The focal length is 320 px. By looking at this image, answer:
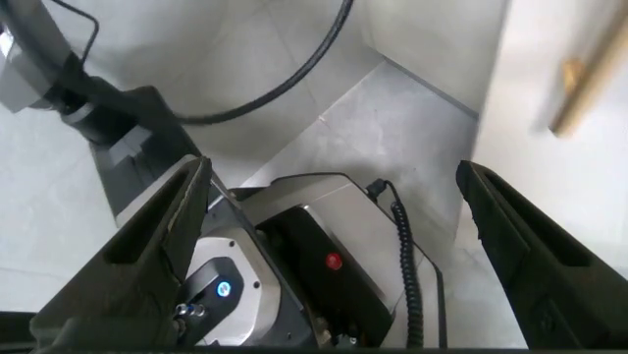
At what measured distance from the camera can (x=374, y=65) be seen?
3.092ft

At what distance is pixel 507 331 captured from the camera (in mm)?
628

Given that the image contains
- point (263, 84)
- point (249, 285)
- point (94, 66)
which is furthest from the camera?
point (263, 84)

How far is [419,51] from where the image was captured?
26.43 inches

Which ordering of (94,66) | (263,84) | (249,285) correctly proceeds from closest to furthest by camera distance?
1. (249,285)
2. (94,66)
3. (263,84)

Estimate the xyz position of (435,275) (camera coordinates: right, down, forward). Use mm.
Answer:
(187, 154, 498)

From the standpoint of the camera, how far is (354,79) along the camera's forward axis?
0.934 meters

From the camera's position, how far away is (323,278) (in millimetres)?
546

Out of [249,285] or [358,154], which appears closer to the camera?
[249,285]

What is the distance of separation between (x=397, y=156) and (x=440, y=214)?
190 mm

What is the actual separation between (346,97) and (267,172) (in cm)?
33.9

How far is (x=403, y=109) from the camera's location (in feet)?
2.969

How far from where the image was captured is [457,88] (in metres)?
0.654

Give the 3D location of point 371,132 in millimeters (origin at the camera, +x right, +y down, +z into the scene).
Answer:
(164, -126, 921)

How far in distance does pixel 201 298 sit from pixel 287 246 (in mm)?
230

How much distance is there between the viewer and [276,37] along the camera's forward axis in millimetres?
692

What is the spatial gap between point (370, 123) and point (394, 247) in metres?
0.493

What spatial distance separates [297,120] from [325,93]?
106mm

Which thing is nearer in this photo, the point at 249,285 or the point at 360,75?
the point at 249,285

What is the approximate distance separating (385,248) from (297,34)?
49.7cm

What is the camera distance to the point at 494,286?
66.1cm

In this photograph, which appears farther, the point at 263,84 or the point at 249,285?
the point at 263,84

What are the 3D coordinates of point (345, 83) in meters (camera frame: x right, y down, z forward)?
(0.090, -0.265, 0.915)
